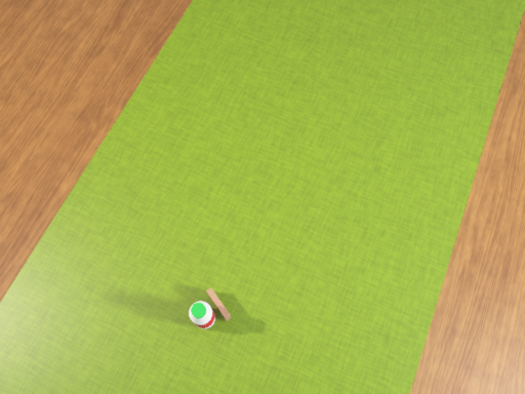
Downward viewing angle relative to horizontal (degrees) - 68°
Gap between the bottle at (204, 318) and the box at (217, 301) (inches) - 0.4 inches
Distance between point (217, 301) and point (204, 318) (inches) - 2.6 inches
